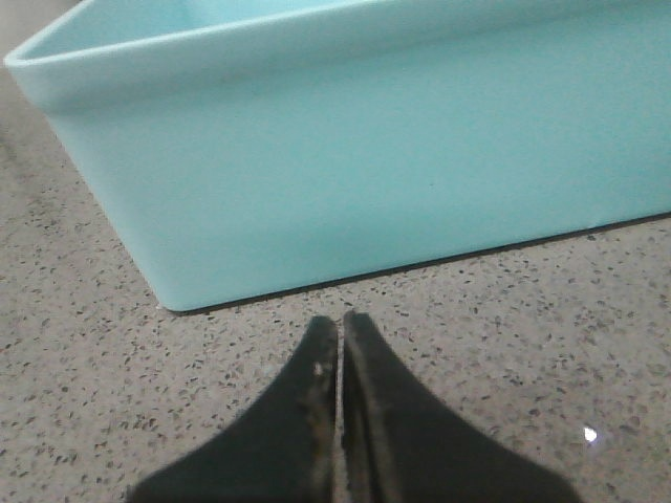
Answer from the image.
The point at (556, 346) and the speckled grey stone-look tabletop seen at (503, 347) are 1.6 cm apart.
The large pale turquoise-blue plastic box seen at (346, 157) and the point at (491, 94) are 4.7 cm apart.
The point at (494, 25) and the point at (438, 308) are 9.4 cm apart.
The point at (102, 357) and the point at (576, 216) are 18.0 cm apart.
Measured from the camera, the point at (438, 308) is 18.5 cm away.
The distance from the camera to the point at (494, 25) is 14.4 cm.
